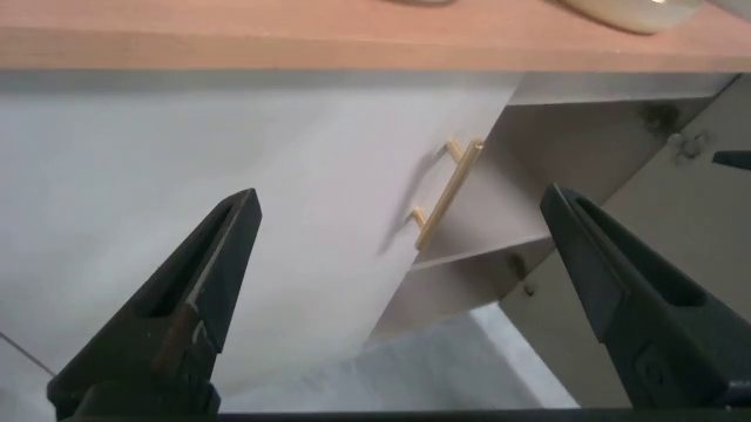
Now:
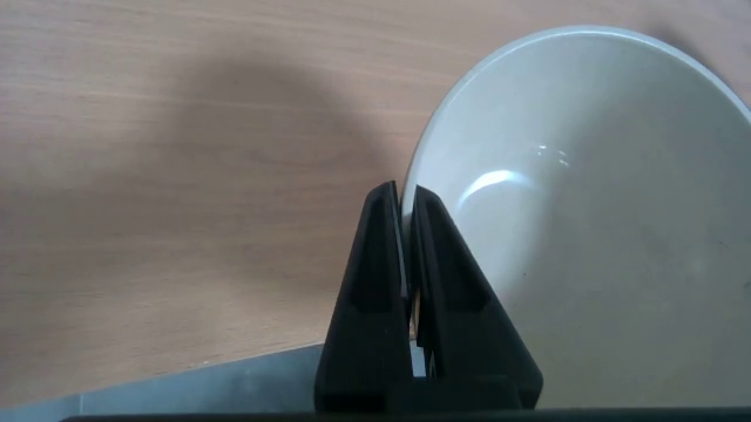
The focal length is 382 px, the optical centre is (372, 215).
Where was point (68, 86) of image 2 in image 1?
out of view
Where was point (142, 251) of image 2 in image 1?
out of view
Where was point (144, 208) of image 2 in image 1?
out of view
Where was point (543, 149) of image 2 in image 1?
out of view
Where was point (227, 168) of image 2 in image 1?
out of view
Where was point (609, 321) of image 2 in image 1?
out of view
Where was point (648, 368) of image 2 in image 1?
out of view
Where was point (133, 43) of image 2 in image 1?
out of view
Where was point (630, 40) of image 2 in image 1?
out of view
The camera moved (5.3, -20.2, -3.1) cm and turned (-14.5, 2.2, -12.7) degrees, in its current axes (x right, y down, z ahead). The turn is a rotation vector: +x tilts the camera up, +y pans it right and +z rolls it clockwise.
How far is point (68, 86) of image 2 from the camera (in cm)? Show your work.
Match in image 1: out of view, so can't triangulate
Depth: about 17.2 cm
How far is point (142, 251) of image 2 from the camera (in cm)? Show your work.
Match in image 1: out of view, so can't triangulate
Depth: about 15.6 cm
